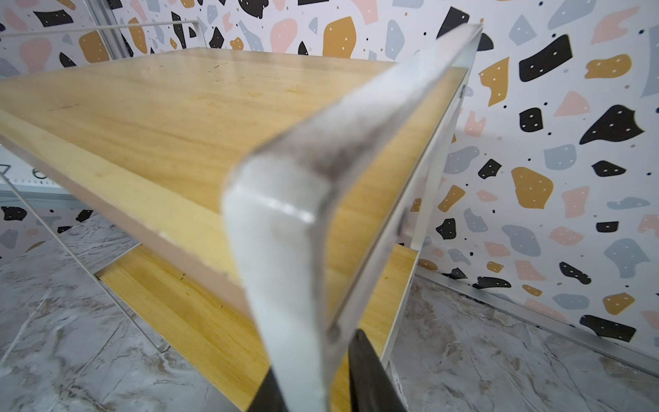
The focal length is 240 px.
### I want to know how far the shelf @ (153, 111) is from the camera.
Around 11.2cm.

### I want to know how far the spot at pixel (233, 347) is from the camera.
Around 20.1cm.

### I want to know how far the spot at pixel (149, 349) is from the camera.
Around 35.5cm.

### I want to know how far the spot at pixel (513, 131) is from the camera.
Around 30.6cm.

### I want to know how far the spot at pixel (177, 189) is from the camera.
Around 6.5cm.

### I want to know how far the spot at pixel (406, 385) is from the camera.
Around 31.9cm.

